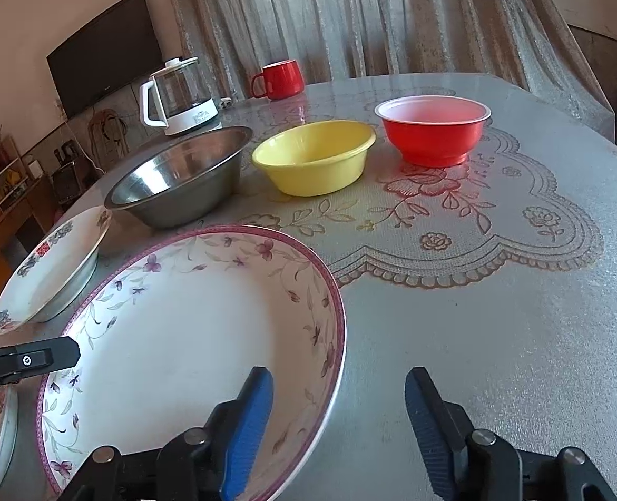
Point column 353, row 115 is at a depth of 477 mm.
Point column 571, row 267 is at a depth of 162 mm.
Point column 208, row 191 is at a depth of 288 mm.
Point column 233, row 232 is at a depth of 224 mm.
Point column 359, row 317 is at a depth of 174 mm.
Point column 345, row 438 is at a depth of 124 mm.
